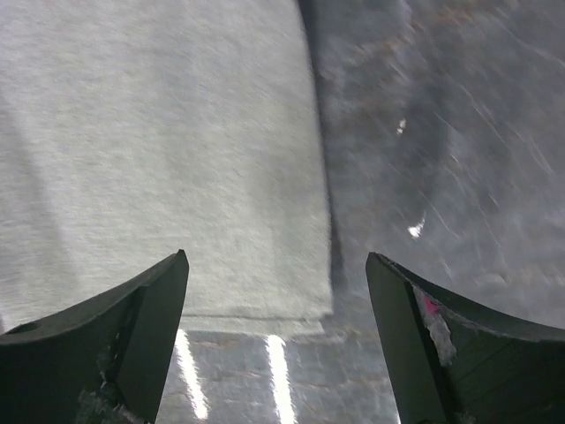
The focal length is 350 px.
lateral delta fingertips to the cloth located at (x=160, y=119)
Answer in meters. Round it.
0.06 m left.
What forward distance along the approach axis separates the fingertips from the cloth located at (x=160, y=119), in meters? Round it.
0.08 m.
